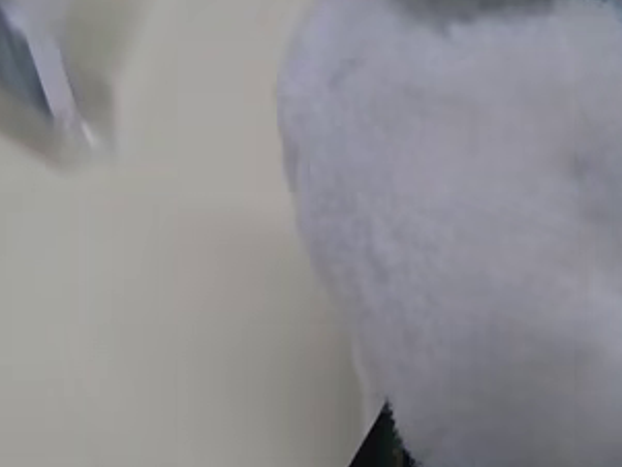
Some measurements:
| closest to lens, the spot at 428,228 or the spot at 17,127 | the spot at 428,228 |
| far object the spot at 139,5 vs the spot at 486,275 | the spot at 139,5 |
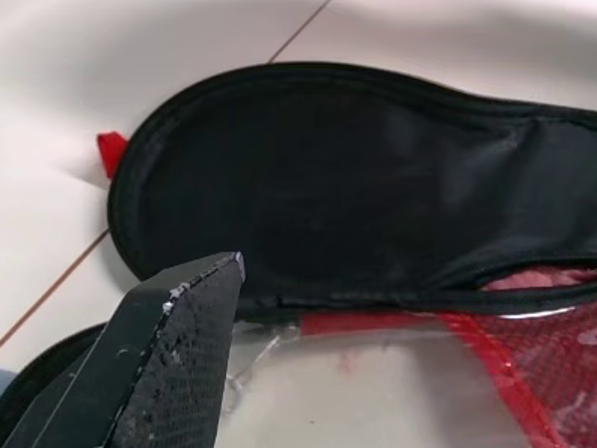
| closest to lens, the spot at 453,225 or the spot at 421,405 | the spot at 421,405 |
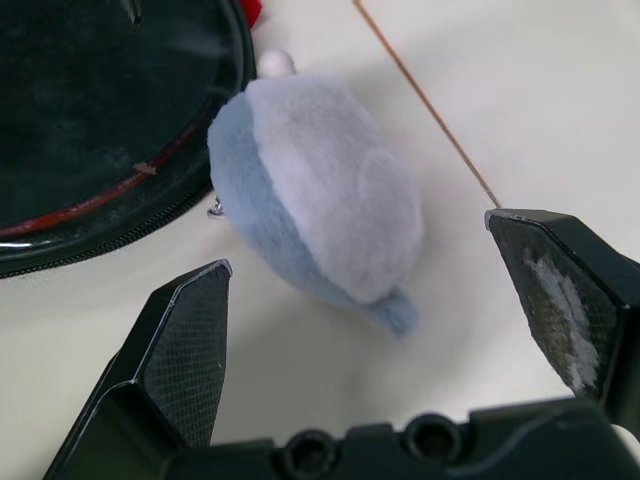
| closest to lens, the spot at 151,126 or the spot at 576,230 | the spot at 576,230 |
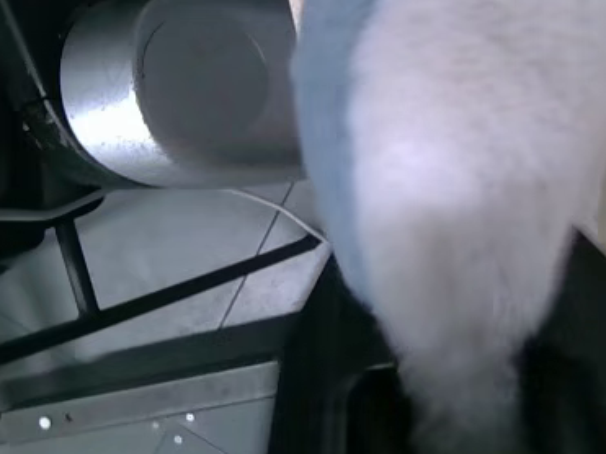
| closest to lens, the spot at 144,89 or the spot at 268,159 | the spot at 144,89 |
